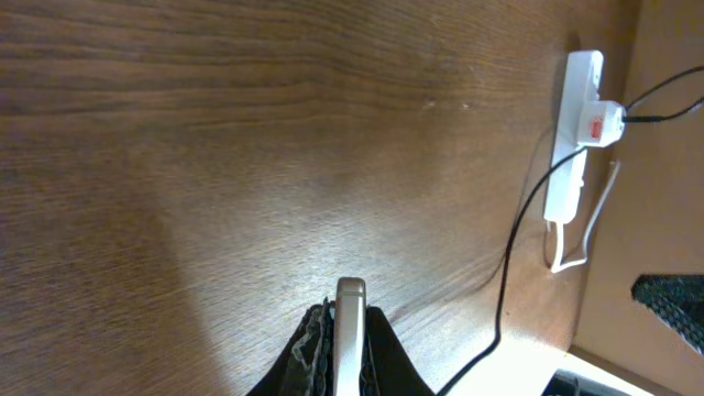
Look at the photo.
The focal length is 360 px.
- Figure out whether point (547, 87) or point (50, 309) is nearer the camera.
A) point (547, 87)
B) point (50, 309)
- B
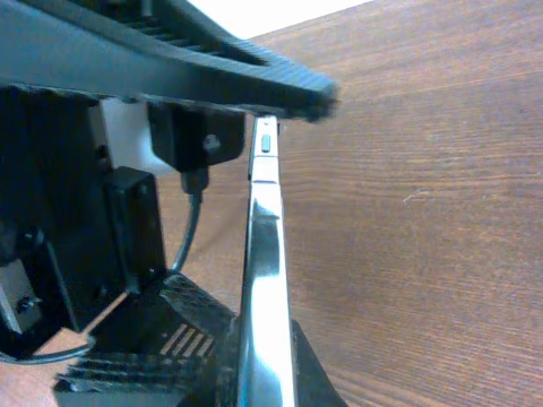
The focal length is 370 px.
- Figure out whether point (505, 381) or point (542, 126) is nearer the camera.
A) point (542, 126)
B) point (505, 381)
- B
